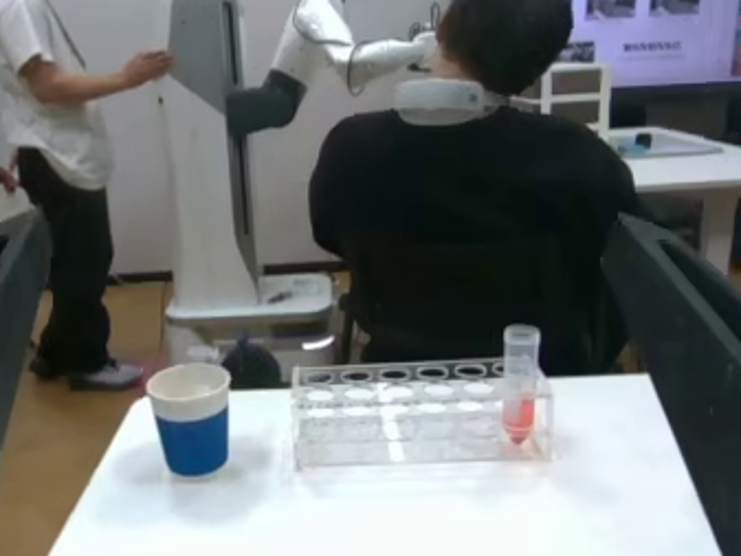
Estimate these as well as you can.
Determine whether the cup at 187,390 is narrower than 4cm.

Nope.

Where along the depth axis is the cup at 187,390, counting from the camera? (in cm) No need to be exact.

Approximately 69cm.

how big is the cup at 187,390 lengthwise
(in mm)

Roughly 103mm.

